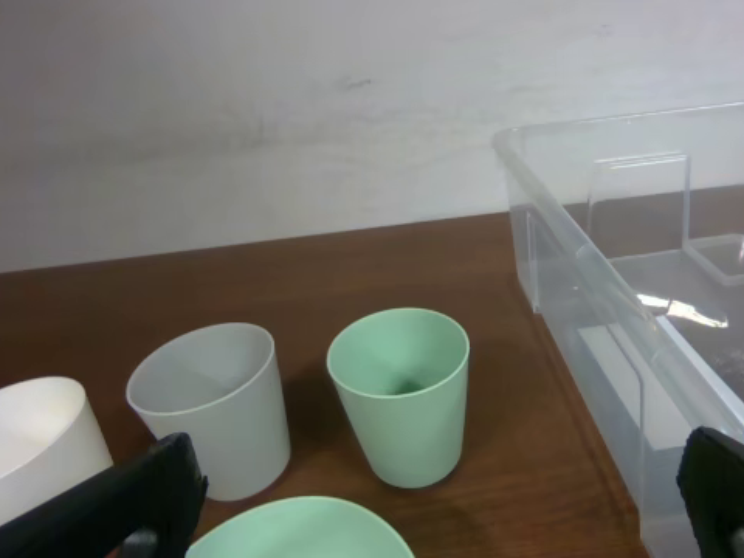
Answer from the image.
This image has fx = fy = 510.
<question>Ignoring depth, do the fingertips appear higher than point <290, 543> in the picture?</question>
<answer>Yes.</answer>
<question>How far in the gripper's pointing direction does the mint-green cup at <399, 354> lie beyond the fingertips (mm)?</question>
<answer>Around 192 millimetres forward.</answer>
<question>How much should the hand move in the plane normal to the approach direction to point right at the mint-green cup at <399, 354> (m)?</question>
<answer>You'd move 0.030 metres to the left and 0.108 metres down.</answer>
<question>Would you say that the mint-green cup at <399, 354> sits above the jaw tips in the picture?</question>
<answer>Yes.</answer>
